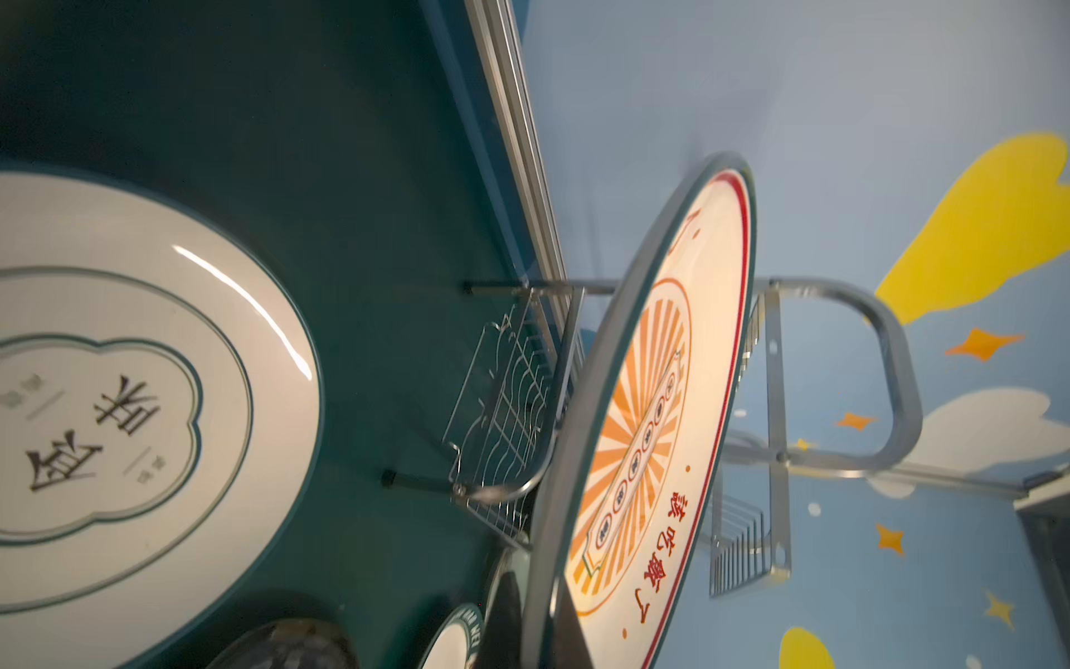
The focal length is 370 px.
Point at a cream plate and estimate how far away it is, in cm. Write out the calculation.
Pixel: (161, 372)
Edge pixels: (160, 203), (160, 641)
Apparent span = 641 - 203 = 438 px
True span ≈ 19.7 cm
Distance from the camera = focal length * true span / apparent span = 370 * 19.7 / 438 = 16.6 cm
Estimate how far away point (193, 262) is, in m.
0.184
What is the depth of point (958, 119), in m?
0.311
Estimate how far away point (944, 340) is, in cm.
50.5
